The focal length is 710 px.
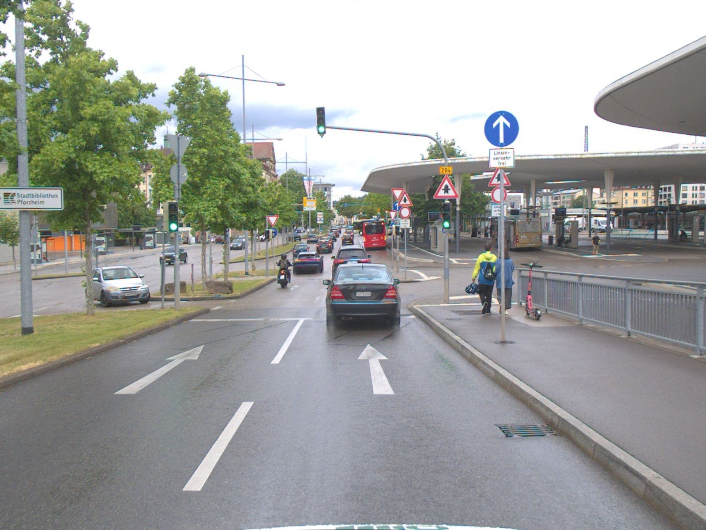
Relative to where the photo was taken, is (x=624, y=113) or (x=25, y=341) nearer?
(x=25, y=341)

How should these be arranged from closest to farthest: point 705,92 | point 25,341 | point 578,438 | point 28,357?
point 578,438, point 28,357, point 25,341, point 705,92

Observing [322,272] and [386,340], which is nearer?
[386,340]

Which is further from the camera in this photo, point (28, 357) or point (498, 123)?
point (498, 123)

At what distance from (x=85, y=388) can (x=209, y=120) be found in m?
21.6

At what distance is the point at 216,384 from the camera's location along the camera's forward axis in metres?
8.86

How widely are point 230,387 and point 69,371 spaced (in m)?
2.78

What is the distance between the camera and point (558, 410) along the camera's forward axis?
6829 millimetres

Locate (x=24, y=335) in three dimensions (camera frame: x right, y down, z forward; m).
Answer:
(-6.99, 1.42, 15.17)

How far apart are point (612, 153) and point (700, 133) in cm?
2048

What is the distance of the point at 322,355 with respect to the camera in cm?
1162

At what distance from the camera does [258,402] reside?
788 cm

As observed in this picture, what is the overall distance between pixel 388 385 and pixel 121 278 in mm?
20799

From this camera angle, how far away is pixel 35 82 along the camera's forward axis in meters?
17.2

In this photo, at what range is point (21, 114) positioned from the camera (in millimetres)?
17297

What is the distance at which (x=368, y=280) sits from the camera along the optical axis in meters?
15.6

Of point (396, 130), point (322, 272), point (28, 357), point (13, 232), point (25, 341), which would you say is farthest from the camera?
point (13, 232)

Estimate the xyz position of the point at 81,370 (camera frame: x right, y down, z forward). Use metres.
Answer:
(-3.85, 1.43, 10.13)

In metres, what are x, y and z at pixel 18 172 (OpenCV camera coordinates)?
(-8.26, -2.18, 17.60)

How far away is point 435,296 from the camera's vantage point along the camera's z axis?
995 inches

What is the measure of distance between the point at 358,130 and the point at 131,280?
10519 mm

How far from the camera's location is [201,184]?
96.4 ft

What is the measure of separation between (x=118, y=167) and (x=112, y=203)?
102 centimetres
